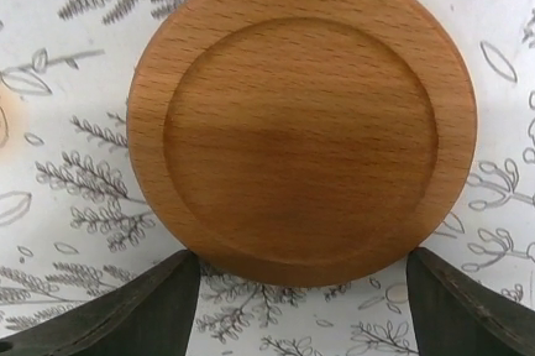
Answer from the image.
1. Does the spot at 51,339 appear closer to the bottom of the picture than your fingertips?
Yes
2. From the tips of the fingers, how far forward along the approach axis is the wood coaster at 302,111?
~1.4 centimeters
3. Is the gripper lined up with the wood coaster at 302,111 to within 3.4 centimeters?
No
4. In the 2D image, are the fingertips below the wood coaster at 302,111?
Yes
